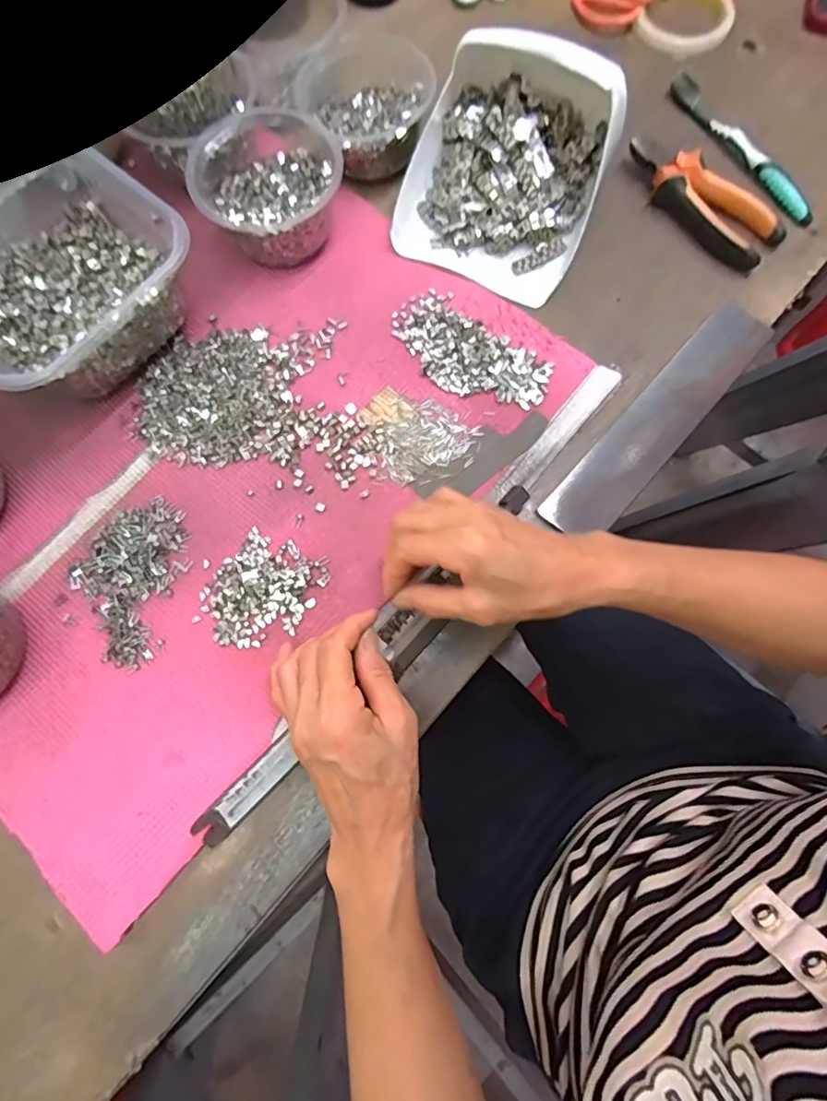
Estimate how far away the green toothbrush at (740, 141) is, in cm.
47.0
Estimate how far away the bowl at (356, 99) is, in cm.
46.1
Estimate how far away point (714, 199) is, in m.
0.441
